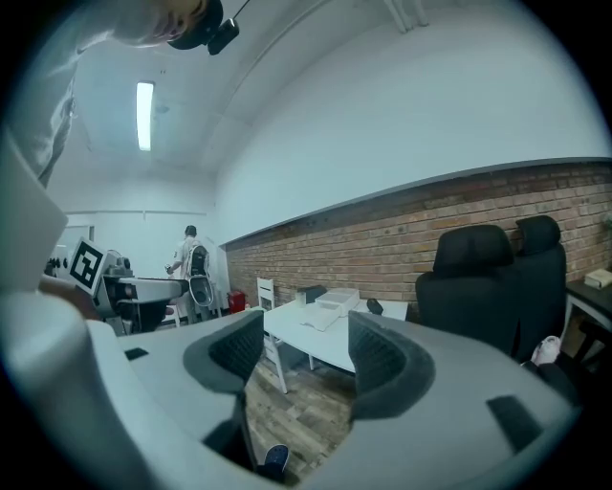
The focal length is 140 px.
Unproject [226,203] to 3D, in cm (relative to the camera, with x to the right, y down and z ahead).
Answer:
(-139.0, -67.4, 223.9)

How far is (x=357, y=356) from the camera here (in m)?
0.078

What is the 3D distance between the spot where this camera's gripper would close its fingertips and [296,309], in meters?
0.910

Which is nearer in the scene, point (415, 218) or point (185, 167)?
point (415, 218)

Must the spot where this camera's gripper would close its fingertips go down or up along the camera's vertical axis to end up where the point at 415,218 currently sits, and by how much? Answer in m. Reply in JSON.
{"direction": "up", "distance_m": 0.193}

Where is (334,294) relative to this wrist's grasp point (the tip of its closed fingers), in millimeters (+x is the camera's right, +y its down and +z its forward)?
(182, 284, 803)

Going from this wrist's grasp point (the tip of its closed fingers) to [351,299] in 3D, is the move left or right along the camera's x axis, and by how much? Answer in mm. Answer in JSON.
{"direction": "right", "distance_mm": 269}

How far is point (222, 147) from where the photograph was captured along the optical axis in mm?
2045

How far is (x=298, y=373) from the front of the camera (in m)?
1.065

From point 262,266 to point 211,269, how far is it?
1544 mm

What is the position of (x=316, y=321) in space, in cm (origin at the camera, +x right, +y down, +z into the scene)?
(4.3, 39.3, 67.4)

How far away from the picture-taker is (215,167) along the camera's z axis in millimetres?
2584

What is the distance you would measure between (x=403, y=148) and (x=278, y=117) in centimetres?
139.7

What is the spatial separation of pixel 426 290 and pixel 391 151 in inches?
29.17

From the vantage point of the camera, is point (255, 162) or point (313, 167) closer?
point (313, 167)

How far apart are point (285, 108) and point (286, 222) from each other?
4.154ft

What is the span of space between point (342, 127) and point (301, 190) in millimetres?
557

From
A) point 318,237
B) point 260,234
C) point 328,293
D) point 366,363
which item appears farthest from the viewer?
point 260,234

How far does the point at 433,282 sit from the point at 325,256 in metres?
0.762

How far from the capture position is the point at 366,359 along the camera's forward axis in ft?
0.229

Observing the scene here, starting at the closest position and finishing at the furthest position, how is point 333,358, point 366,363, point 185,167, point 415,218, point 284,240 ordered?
point 366,363 < point 333,358 < point 415,218 < point 284,240 < point 185,167

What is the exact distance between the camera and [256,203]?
61.12 inches

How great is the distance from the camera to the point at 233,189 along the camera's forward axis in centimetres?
202.1

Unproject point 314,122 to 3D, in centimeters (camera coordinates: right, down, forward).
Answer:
(5.5, -100.3, 99.6)

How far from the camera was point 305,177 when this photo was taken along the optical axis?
3.524 feet

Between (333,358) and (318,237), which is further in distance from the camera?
(318,237)

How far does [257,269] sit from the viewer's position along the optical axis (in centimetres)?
185.8
